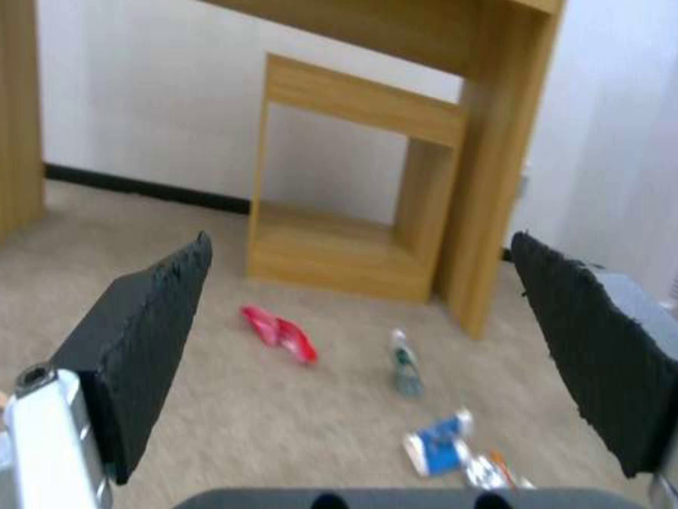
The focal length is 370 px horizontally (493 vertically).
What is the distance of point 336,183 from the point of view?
1.56 metres

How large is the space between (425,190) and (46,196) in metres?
1.29

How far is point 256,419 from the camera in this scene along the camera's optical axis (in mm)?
678

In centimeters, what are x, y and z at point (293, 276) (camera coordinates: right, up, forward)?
(-13.7, -5.0, 111.4)

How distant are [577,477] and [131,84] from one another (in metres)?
1.60

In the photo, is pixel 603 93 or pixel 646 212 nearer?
pixel 646 212

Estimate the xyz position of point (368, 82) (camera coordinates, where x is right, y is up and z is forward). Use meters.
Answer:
(0.080, 0.357, 1.011)

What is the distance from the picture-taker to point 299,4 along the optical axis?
1.12 metres

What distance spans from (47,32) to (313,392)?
1.34m

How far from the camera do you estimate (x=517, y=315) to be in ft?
4.33

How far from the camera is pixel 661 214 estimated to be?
134.6cm

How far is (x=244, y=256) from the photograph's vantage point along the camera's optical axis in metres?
1.20

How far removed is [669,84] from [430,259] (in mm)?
1084

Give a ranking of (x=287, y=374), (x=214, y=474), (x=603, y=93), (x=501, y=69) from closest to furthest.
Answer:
(x=214, y=474), (x=287, y=374), (x=501, y=69), (x=603, y=93)

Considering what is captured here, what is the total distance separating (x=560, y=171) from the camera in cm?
176.2

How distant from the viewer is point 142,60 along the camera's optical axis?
1.32 meters

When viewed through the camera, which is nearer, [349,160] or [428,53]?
[428,53]

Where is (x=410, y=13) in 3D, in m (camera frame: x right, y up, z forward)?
(0.231, 0.585, 1.176)

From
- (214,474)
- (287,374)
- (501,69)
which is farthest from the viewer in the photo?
(501,69)

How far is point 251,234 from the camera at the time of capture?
41.95 inches

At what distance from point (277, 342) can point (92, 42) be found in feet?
3.65

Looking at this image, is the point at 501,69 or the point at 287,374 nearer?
the point at 287,374

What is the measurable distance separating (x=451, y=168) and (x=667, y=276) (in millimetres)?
890
